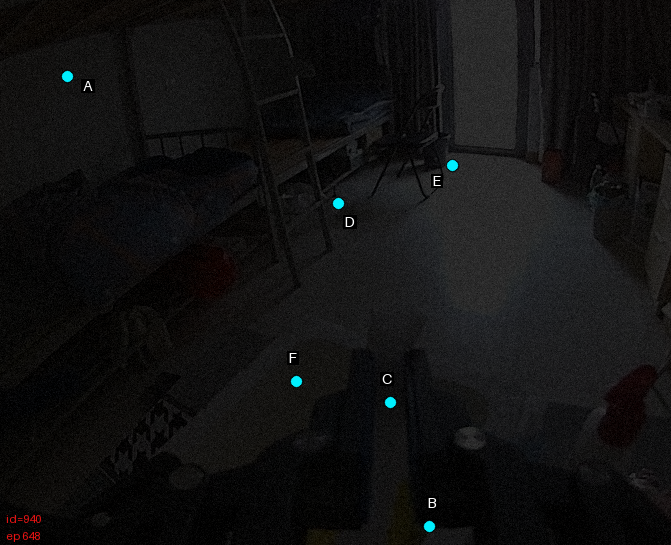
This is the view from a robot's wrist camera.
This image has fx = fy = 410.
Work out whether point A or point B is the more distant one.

Point A is farther.

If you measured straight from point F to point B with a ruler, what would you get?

The distance is about 0.23 meters.

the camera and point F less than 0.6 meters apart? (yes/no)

yes

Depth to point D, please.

That's 2.82 meters.

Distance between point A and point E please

I'd say 2.97 meters.

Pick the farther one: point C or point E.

Point E, I'd say.

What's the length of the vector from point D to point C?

That's roughly 2.76 meters.

